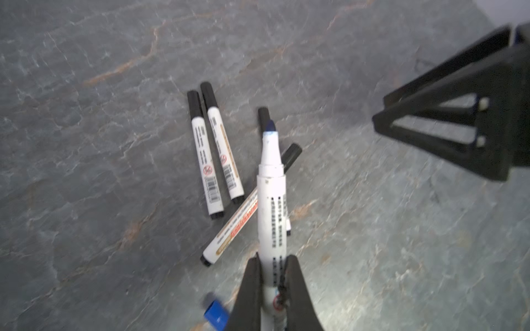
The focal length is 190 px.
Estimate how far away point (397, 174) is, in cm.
23.6
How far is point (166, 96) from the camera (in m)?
0.22
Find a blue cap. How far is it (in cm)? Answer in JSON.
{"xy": [216, 314], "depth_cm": 16.1}
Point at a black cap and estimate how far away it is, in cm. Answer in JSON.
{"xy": [210, 102], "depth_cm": 21.1}
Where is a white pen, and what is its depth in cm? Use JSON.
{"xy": [271, 176], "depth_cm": 8.5}
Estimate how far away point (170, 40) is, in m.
0.24
